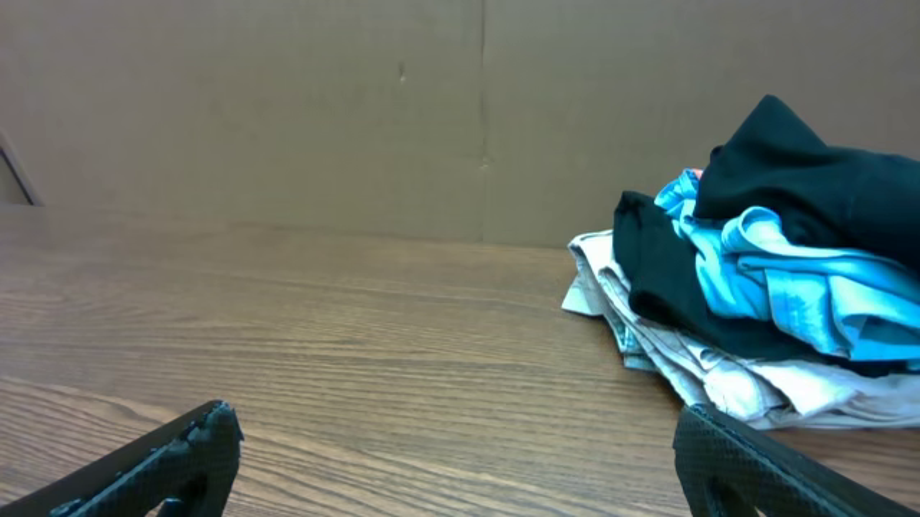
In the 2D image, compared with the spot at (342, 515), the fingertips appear higher.
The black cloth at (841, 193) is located 0.325 meters from the end effector's fingertips.
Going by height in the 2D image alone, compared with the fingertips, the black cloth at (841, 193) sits higher.
